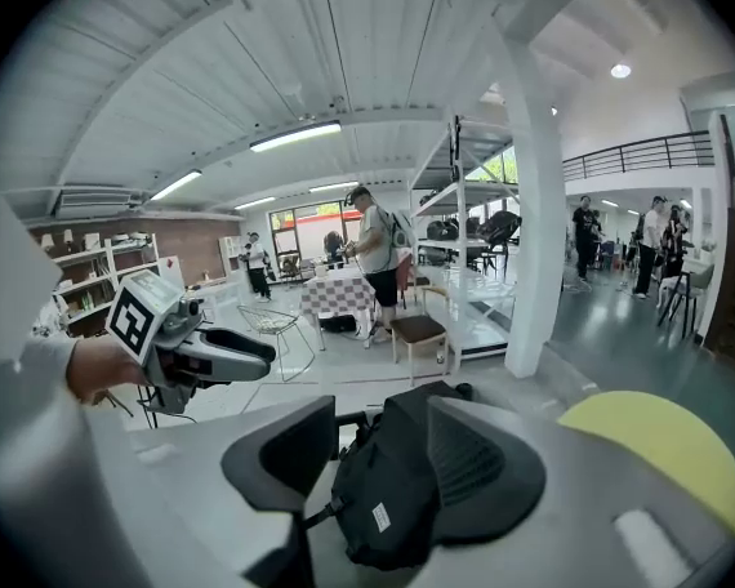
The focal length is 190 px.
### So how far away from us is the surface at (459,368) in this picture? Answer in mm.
The camera is 1493 mm from the surface at (459,368).

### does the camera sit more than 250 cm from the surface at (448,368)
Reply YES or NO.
NO

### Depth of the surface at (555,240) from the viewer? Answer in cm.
I'd say 90.0 cm.

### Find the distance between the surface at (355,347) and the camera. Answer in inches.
I'd estimate 80.1 in.

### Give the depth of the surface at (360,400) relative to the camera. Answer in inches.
Depth: 52.7 in.

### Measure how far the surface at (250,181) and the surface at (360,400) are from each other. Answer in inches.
Best guess: 177.5 in.

